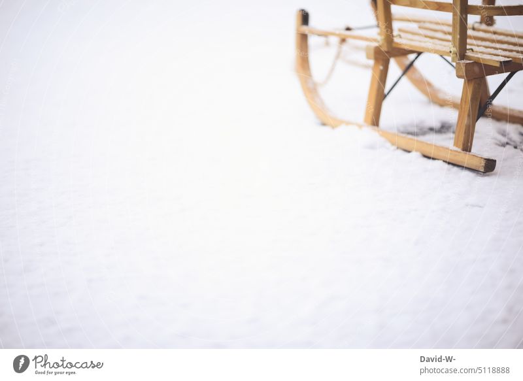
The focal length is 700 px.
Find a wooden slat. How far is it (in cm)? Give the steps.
Position in the image: (446, 51)
Edge pixels: (394, 40), (509, 63)
Size in pixels = sqrt((509 - 394)^2 + (63 - 40)^2) = 117 px
Real size: about 31.0 cm
Depth = focal length * real size / size in pixels = 700 * 31.0 / 117 = 185.5 cm
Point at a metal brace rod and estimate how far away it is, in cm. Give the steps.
Position in the image: (494, 95)
Edge pixels: (476, 121), (513, 71)
Size in pixels = sqrt((513 - 476)^2 + (121 - 71)^2) = 62 px
Real size: about 15.6 cm
Depth = focal length * real size / size in pixels = 700 * 15.6 / 62 = 176.1 cm
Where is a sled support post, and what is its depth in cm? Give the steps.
Position in the image: (468, 114)
Edge pixels: (461, 150), (474, 79)
Size in pixels = sqrt((474 - 461)^2 + (150 - 79)^2) = 72 px
Real size: about 18.4 cm
Depth = focal length * real size / size in pixels = 700 * 18.4 / 72 = 178.9 cm
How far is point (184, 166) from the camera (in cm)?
189.9
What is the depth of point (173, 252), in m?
1.546
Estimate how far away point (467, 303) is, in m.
1.389
